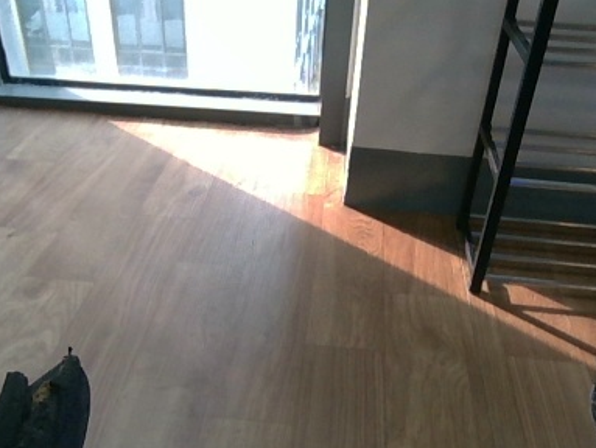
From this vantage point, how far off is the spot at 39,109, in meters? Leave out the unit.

1.546

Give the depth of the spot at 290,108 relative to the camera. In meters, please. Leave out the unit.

1.508

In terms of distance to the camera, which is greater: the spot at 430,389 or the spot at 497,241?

spot at 497,241

